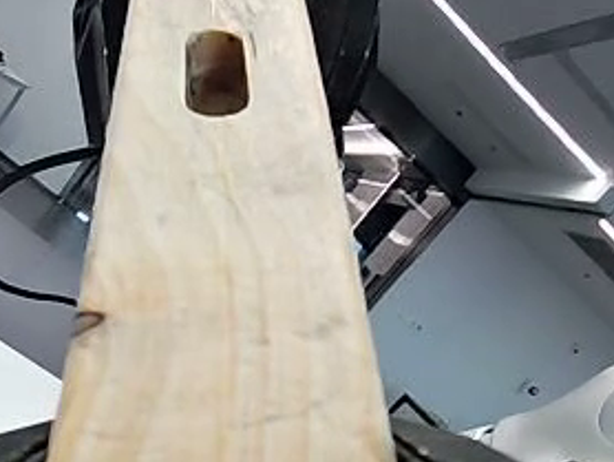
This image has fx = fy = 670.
- the spot at column 153, row 396 depth value: 77mm
- the spot at column 153, row 412 depth value: 75mm
- the spot at column 146, row 275 depth value: 90mm
- the spot at column 319, row 151 depth value: 109mm
- the spot at column 164, row 120 depth value: 112mm
